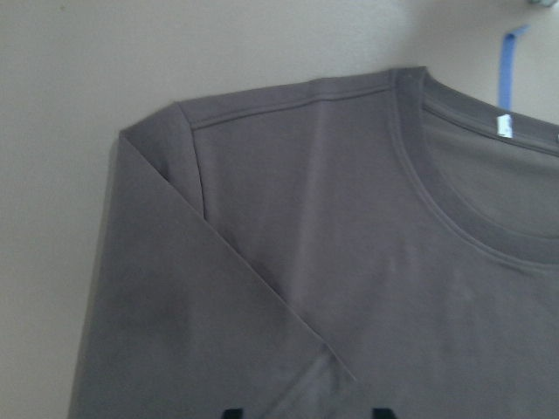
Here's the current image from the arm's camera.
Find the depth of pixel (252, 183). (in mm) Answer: 227 mm
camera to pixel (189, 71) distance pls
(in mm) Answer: 232 mm
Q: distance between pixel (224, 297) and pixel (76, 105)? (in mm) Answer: 128 mm
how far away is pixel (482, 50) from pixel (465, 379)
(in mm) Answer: 215 mm
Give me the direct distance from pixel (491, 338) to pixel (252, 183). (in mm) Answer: 167 mm
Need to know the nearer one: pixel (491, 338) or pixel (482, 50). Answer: pixel (491, 338)
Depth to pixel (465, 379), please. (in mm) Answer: 231 mm
